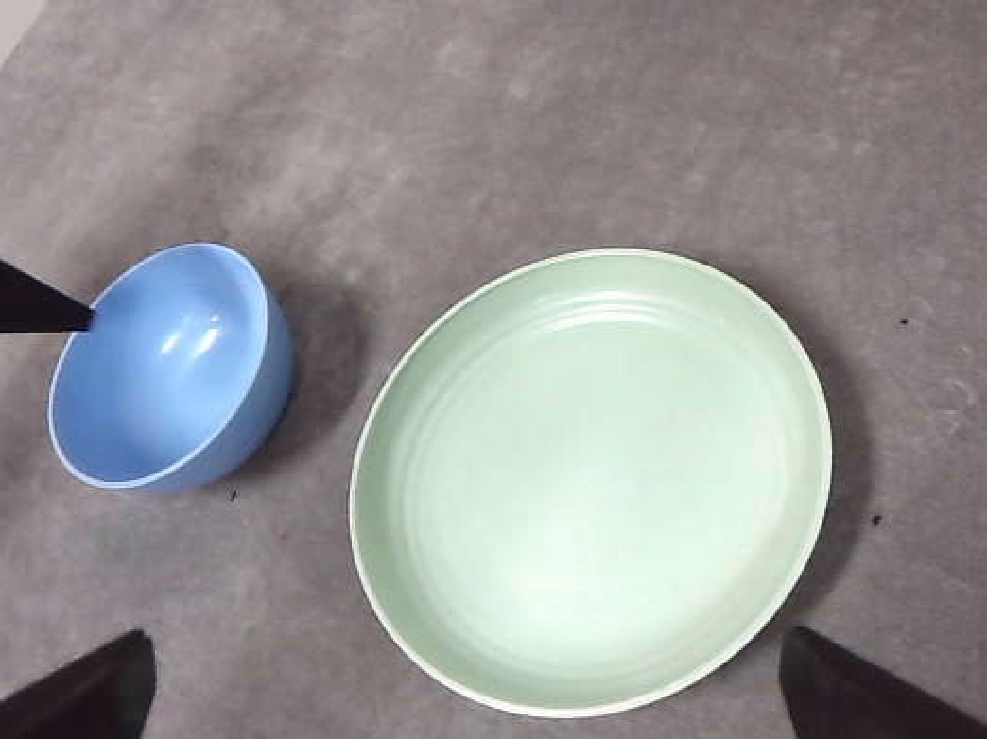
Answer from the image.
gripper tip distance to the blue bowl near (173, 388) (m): 0.398
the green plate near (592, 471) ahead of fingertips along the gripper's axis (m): 0.230
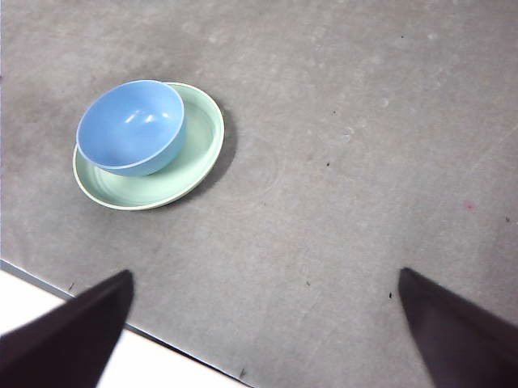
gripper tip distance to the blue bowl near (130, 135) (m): 0.428
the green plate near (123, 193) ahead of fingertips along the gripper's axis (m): 0.334
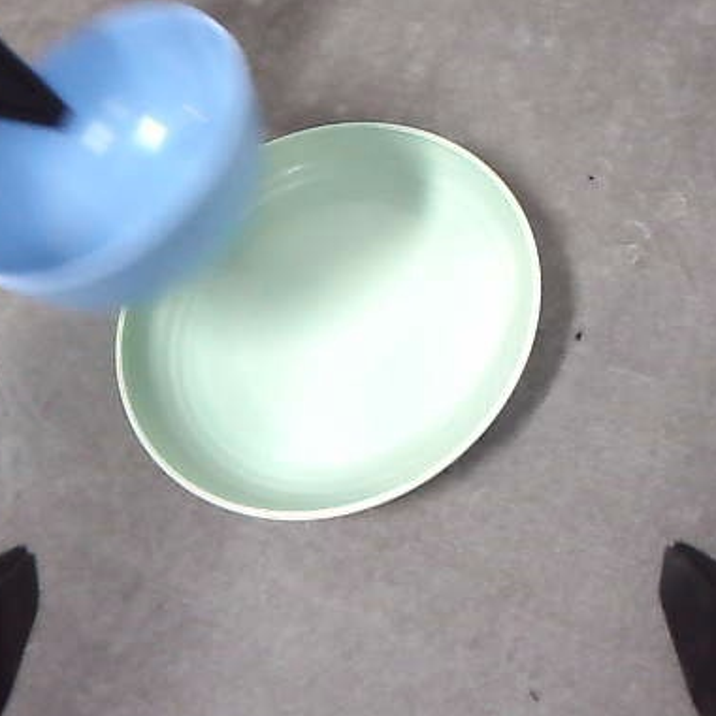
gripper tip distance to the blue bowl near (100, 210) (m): 0.320
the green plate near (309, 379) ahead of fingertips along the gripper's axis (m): 0.260
